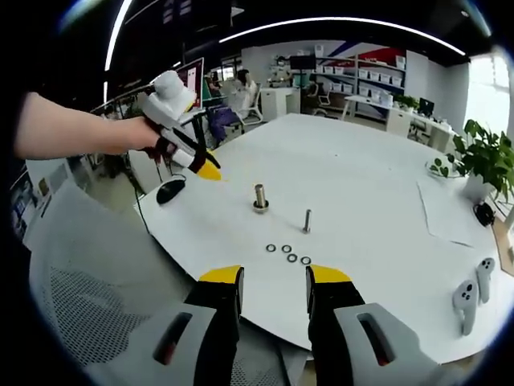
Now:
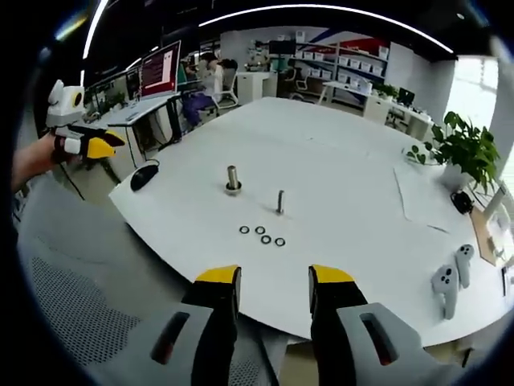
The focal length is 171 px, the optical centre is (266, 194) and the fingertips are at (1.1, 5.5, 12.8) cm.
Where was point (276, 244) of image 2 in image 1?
[302, 262]
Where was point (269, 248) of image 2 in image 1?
[295, 266]
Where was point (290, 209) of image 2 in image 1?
[315, 227]
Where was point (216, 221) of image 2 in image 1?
[243, 239]
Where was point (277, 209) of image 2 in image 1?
[304, 228]
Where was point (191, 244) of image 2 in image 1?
[217, 261]
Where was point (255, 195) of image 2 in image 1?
[282, 213]
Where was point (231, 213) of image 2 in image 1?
[258, 231]
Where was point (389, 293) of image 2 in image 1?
[406, 310]
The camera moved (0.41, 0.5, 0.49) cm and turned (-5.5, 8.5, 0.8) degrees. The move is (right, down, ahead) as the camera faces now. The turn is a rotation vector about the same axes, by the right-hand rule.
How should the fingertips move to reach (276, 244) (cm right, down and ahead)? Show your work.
In image 1: (302, 262)
Lens distortion: small
Corrected for the turn = (302, 262) rotated by (5.5, -8.5, -0.8) degrees = (276, 242)
Shift in y = 242 - 244 = -2 px, too small to triangulate
Depth ≈ 29.4 cm
Right of the camera ≈ 1.8 cm
Down from the camera ≈ 8.9 cm
Offset = (right, down, depth) - fingertips = (1.8, 8.9, 29.4) - (1.1, 5.5, 12.8) = (0.7, 3.4, 16.6) cm
Between the fingers? no
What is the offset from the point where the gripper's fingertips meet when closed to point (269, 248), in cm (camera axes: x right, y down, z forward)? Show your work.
In image 1: (295, 266)
Lens distortion: small
Corrected for the turn = (295, 266) rotated by (5.5, -8.5, -0.8) degrees = (270, 246)
Shift in y = 246 - 248 = -2 px, too small to triangulate
Depth ≈ 28.9 cm
Right of the camera ≈ 0.4 cm
Down from the camera ≈ 9.4 cm
Offset = (right, down, depth) - fingertips = (0.4, 9.4, 28.9) - (1.1, 5.5, 12.8) = (-0.7, 3.9, 16.1) cm
Between the fingers? no
